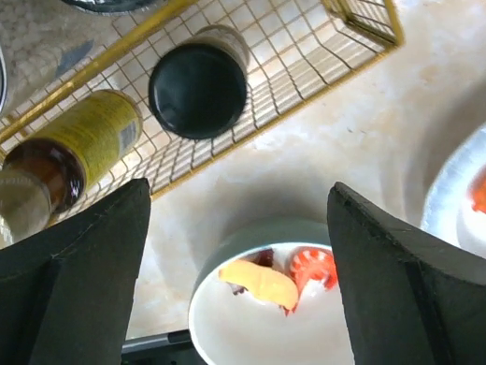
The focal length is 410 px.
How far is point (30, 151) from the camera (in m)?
0.170
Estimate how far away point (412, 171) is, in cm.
33.9
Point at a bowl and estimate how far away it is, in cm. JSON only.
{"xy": [243, 331], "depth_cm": 36.2}
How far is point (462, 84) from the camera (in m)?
0.309
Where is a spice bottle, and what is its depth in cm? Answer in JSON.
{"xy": [58, 163], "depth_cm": 17.4}
